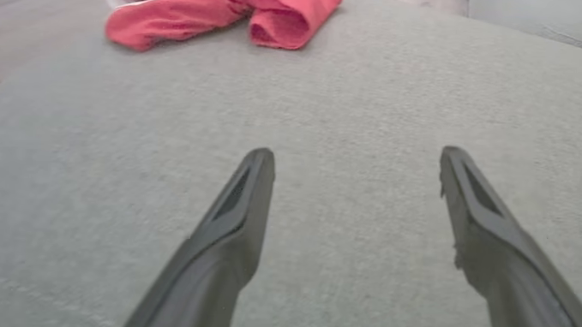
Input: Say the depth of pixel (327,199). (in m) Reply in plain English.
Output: The estimated depth of pixel (327,199) from the camera is 0.235 m.
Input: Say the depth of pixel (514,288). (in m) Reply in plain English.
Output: The estimated depth of pixel (514,288) from the camera is 0.065 m.
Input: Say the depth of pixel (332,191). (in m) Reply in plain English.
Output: The estimated depth of pixel (332,191) from the camera is 0.238 m.
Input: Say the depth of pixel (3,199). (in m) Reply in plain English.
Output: The estimated depth of pixel (3,199) from the camera is 0.237 m.
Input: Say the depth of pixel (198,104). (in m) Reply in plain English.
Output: The estimated depth of pixel (198,104) from the camera is 0.285 m.
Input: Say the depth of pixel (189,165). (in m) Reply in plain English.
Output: The estimated depth of pixel (189,165) from the camera is 0.249 m.
